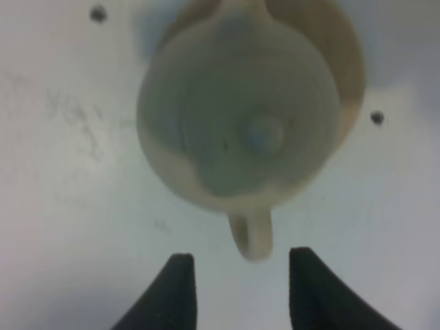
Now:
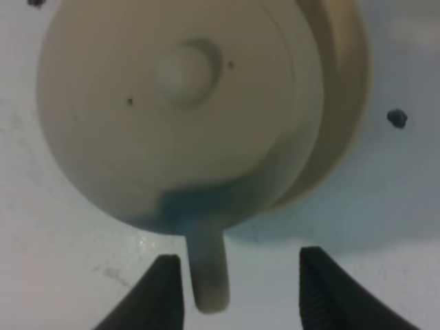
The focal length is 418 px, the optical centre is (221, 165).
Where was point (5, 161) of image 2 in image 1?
[60, 152]
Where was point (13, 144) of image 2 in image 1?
[66, 139]
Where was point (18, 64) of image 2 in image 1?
[69, 75]
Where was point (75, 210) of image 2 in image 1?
[119, 187]
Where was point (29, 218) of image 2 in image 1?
[81, 194]
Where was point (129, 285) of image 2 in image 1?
[161, 240]
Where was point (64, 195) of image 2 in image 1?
[110, 177]
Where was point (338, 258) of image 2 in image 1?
[313, 215]
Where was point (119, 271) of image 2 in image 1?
[153, 230]
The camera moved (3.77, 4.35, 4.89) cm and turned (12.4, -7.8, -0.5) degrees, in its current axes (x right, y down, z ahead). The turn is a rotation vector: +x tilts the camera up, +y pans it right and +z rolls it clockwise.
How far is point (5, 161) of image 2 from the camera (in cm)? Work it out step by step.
Same point in image 1: (60, 152)
Lens distortion: small
Without the rotation = (60, 152) rotated by (-12.4, 7.8, 0.5) degrees = (120, 241)
Disparity in x = 120 - 5 = 115 px
Pixels from centre = 120 - 221 = -101 px
Depth = (focal length * move right - pixels from centre * move ahead) / disparity = (418 * 3.77 - (-101) * 4.89) / 115 = (1575.86 - (-493.89)) / 115 = 2069.75 / 115 = 18.0 cm
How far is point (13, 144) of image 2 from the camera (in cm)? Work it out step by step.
Same point in image 1: (66, 139)
Lens distortion: small
Without the rotation = (66, 139) rotated by (-12.4, 7.8, 0.5) degrees = (127, 228)
Disparity in x = 127 - 13 = 114 px
Pixels from centre = 127 - 221 = -94 px
Depth = (focal length * move right - pixels from centre * move ahead) / disparity = (418 * 3.77 - (-94) * 4.89) / 114 = (1575.86 - (-459.66)) / 114 = 2035.52 / 114 = 17.9 cm
